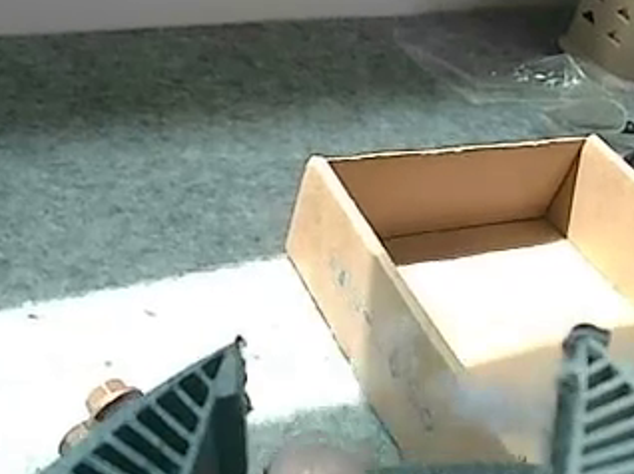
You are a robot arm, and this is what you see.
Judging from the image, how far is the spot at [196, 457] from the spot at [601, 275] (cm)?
34.5
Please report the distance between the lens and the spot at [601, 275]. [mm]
421
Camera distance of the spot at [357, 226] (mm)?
326
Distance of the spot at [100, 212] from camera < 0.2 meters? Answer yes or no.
no
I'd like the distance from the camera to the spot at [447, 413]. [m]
0.285
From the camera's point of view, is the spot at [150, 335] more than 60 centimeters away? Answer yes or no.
no
